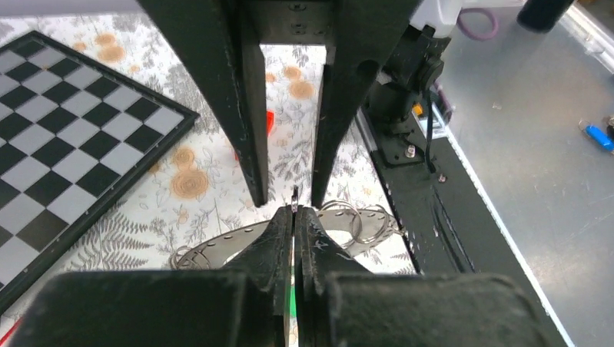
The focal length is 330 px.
Q: What's the distance from my viewpoint to the spot at pixel (x=213, y=41)?
Options: 3.7 in | 5.3 in
A: 3.7 in
Q: Camera-wise, the spot at pixel (x=224, y=199) or the spot at pixel (x=503, y=295), which is closer?
Options: the spot at pixel (x=503, y=295) | the spot at pixel (x=224, y=199)
A: the spot at pixel (x=503, y=295)
Q: How far is the spot at pixel (x=351, y=175) from where the picture was taken?
Options: 16.9 in | 33.1 in | 8.7 in | 64.8 in
A: 16.9 in
Q: The spot at pixel (x=522, y=31) is how far from the camera?
Options: 25.7 in | 12.5 in | 6.1 in
A: 25.7 in
